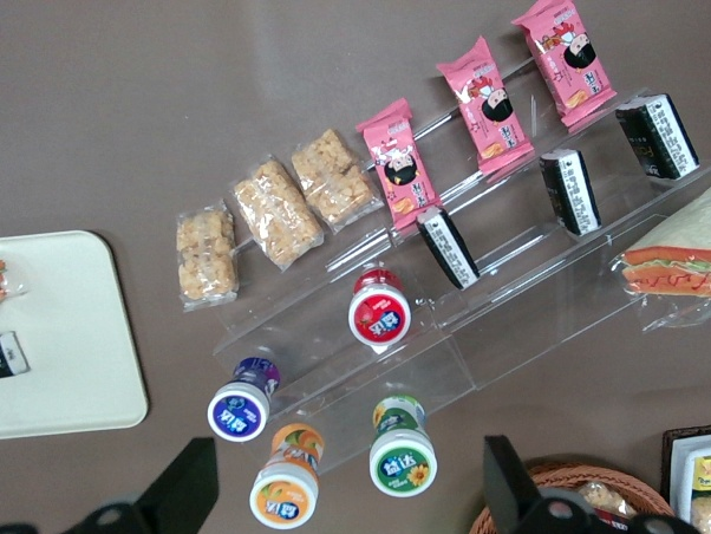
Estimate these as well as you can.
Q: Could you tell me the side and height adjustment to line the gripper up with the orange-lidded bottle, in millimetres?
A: 73 millimetres to the left; 146 millimetres down
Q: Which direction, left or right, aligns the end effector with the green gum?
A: Right
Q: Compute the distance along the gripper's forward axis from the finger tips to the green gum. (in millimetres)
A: 199 millimetres
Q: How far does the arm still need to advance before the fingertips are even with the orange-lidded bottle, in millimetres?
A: 200 millimetres
